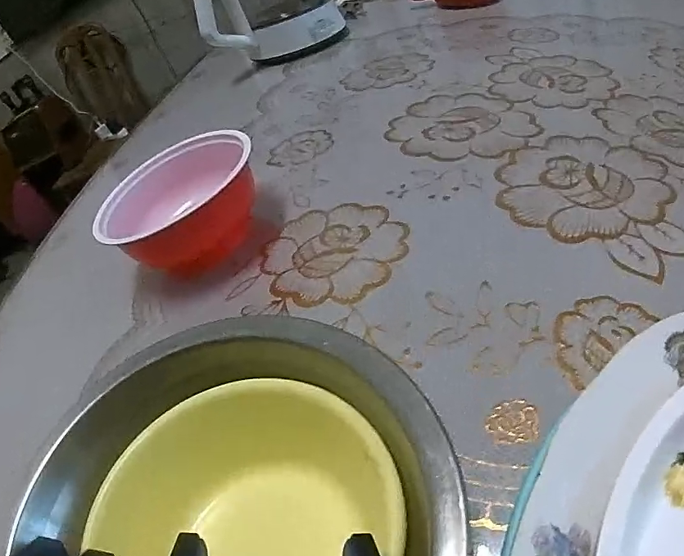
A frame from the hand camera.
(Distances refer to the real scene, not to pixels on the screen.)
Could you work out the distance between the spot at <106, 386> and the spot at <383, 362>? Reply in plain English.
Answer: Looks like 0.116 m.
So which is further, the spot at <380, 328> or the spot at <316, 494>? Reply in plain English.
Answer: That would be the spot at <380, 328>.
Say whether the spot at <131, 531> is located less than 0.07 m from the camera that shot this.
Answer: No.
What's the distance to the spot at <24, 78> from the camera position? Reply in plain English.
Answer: That's 2.063 m.
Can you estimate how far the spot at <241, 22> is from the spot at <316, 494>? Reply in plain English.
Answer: Estimated: 0.563 m.
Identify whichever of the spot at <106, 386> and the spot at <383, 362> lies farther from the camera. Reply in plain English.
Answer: Looks like the spot at <106, 386>.
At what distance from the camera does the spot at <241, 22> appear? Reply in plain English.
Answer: 0.555 m.
